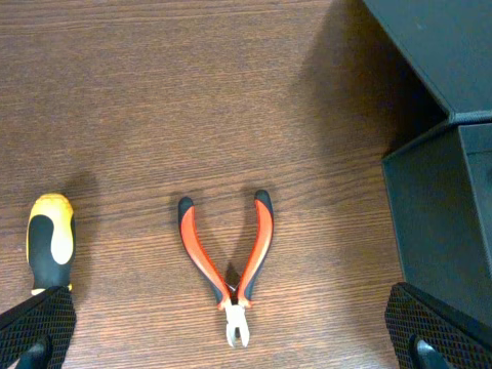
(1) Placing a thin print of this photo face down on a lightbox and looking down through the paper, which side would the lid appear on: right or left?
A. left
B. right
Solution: A
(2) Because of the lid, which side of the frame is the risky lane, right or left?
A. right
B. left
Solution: A
